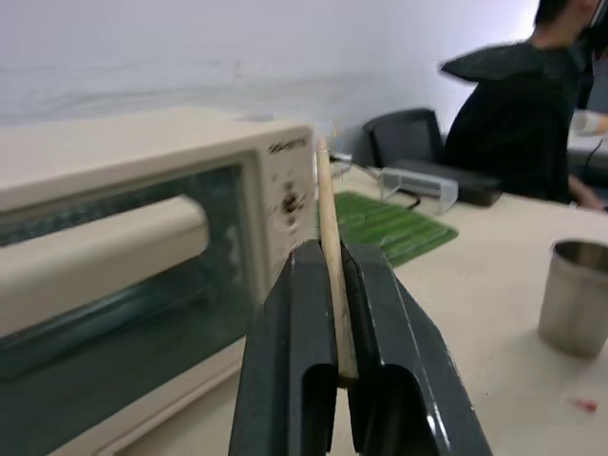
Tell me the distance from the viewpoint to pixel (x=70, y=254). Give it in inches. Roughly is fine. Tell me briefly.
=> About 6 inches.
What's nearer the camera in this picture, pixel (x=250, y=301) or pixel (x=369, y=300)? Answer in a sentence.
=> Pixel (x=369, y=300) is nearer the lens.
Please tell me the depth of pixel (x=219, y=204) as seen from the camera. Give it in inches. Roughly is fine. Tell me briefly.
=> Approximately 9 inches.
